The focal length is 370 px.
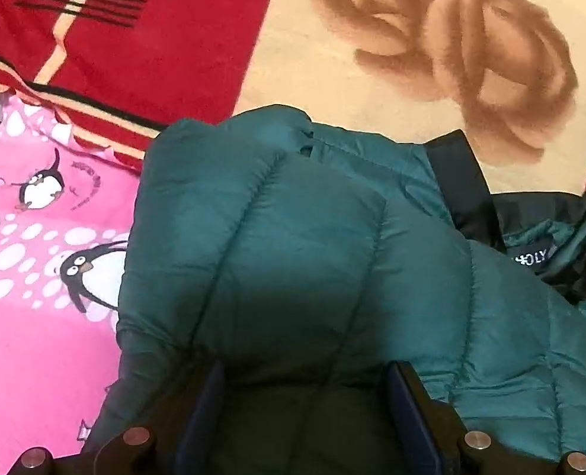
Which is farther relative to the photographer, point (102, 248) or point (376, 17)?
point (376, 17)

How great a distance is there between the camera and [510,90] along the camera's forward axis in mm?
212

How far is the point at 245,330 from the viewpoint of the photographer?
0.353ft

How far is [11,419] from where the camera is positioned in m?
0.090

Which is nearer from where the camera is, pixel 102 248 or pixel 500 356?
pixel 500 356

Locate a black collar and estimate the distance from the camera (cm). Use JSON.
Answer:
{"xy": [557, 250], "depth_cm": 21.1}

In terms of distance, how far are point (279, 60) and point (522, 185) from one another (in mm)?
188

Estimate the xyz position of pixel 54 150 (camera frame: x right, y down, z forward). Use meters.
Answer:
(-0.176, -0.070, 0.226)

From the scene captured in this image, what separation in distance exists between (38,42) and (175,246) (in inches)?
8.38

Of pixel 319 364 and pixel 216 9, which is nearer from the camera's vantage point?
pixel 319 364

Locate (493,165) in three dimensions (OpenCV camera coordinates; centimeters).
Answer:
(13.7, -5.3, 22.3)

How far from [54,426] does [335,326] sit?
105 millimetres

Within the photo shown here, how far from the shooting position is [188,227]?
12.5 centimetres

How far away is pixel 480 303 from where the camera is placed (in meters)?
0.125

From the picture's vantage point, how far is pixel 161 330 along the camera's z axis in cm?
10.4

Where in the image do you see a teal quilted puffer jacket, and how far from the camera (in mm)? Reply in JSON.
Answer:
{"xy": [309, 274], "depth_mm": 118}

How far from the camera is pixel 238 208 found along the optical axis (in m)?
0.131

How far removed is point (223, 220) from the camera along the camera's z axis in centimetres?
12.7

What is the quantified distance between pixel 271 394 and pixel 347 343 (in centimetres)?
2.9
